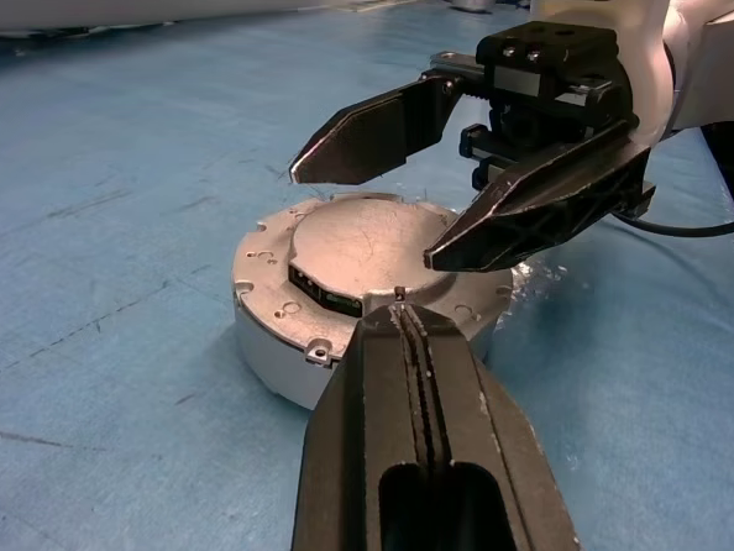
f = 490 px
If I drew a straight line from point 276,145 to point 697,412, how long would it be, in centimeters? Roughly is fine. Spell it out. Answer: twenty-eight centimetres
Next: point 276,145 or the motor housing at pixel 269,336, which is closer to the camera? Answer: the motor housing at pixel 269,336
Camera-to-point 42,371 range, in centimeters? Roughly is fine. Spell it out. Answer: sixteen centimetres
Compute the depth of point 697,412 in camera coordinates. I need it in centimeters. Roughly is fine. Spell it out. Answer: seventeen centimetres
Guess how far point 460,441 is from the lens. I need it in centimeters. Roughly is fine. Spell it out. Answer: six centimetres
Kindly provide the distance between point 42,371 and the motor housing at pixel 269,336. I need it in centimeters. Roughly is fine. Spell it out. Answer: eight centimetres
